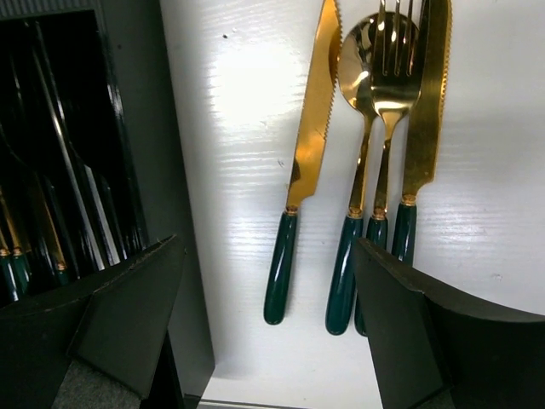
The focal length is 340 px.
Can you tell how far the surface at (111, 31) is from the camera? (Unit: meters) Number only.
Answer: 0.143
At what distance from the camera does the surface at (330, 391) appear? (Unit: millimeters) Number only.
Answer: 246
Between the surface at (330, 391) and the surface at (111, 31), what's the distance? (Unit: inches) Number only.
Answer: 10.3
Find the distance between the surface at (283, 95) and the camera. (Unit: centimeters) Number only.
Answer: 18.2
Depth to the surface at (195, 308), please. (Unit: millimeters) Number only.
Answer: 223
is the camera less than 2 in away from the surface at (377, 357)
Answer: no
